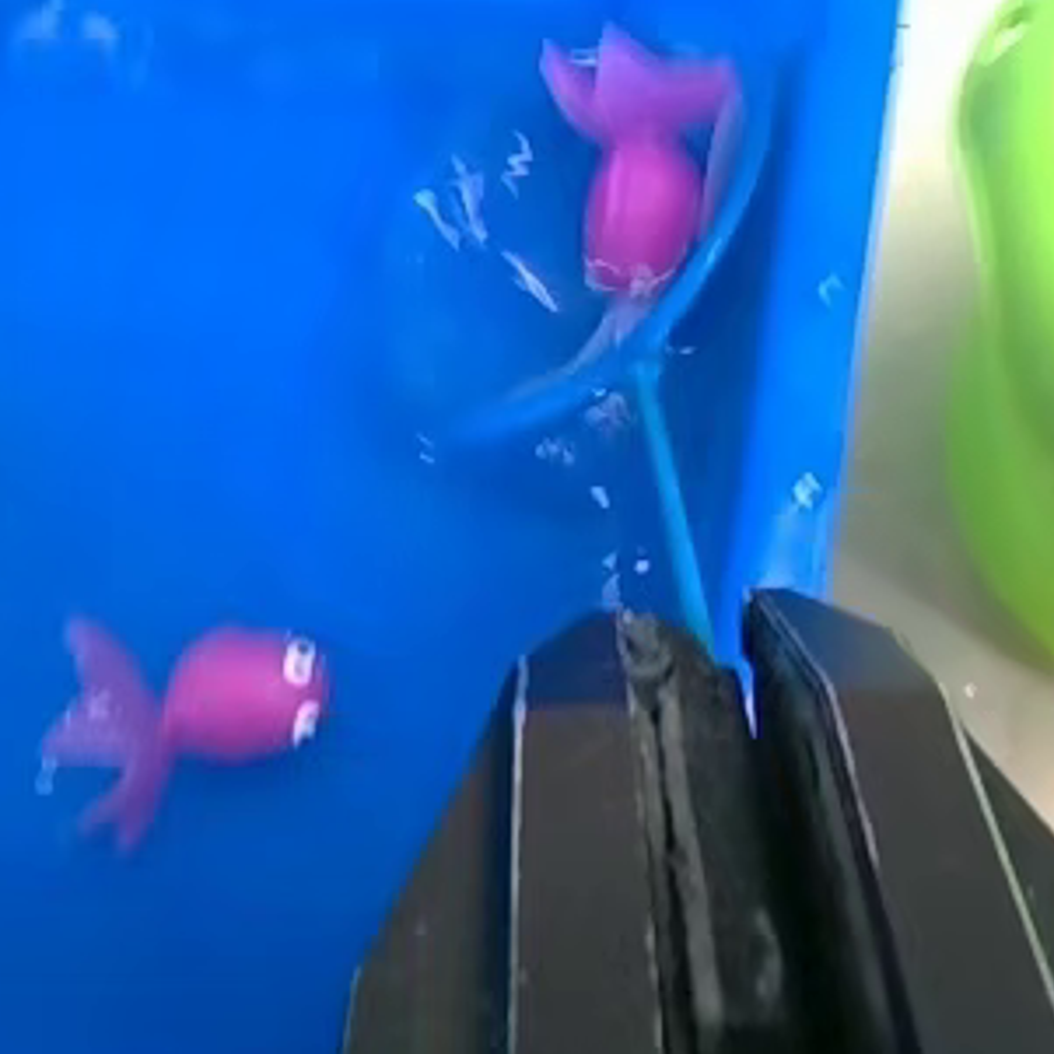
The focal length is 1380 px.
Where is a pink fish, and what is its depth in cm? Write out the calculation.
Pixel: (635, 194)
Edges: (587, 281), (645, 50)
Apparent size = √((645 - 587)² + (281 - 50)²) = 238 px
Real size ≈ 3.4 cm
Distance from the camera = focal length × real size / apparent size = 1380 × 3.4 / 238 = 19.7 cm
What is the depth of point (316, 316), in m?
0.207
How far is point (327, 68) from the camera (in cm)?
21.9
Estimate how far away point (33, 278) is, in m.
0.210
